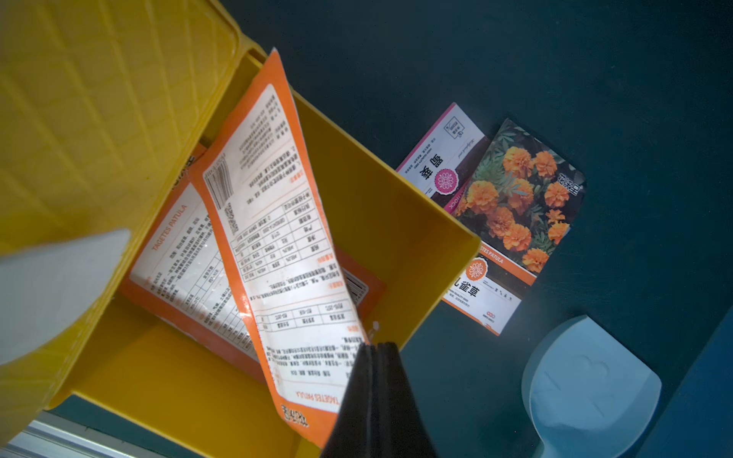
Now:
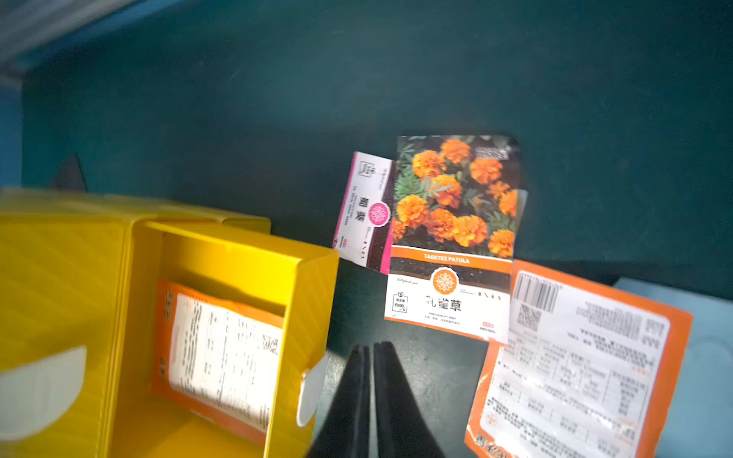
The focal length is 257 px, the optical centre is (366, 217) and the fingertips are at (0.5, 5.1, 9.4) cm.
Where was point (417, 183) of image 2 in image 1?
[499, 174]
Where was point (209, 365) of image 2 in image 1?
[214, 271]
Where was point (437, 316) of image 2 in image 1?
[454, 294]
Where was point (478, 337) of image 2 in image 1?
[479, 321]
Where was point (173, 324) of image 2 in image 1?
[177, 198]
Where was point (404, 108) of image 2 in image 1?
[523, 92]
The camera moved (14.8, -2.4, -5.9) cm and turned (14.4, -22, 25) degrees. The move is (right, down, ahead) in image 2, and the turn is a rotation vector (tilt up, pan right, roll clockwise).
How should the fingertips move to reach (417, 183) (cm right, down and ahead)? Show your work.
Match in image 1: (499, 174)
Lens distortion: small
Corrected for the turn = (499, 174) rotated by (-14.4, 22, -25) degrees = (620, 143)
Disparity in x = 620 - 417 = 203 px
Pixels from centre = 620 - 366 = 254 px
Depth = (focal length * move right - pixels from centre * move ahead) / disparity = (257 * 14.8 - 254 * (-5.9)) / 203 = (3803.6 - (-1498.6)) / 203 = 5302.2 / 203 = 26.1 cm
Right of the camera ≈ 5.1 cm
Down from the camera ≈ -3.2 cm
From the fingertips = (right, down, depth) - fingertips = (5.1, -3.2, 26.1) - (0.5, 5.1, 9.4) = (4.6, -8.3, 16.7) cm
Would the fingertips close on that exact spot? no
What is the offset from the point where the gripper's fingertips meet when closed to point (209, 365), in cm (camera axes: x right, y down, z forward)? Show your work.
Match in image 1: (214, 271)
Lens distortion: small
Corrected for the turn = (214, 271) rotated by (-14.4, 22, -25) degrees = (364, 371)
Disparity in x = 364 - 209 = 155 px
Pixels from centre = 364 - 366 = -2 px
Depth = (focal length * move right - pixels from centre * move ahead) / disparity = (257 * 14.8 - (-2) * (-5.9)) / 155 = (3803.6 - 11.8) / 155 = 3791.8 / 155 = 24.5 cm
Right of the camera ≈ -15.1 cm
Down from the camera ≈ 13.2 cm
From the fingertips = (right, down, depth) - fingertips = (-15.1, 13.2, 24.5) - (0.5, 5.1, 9.4) = (-15.6, 8.1, 15.1) cm
Would the fingertips close on that exact spot? no
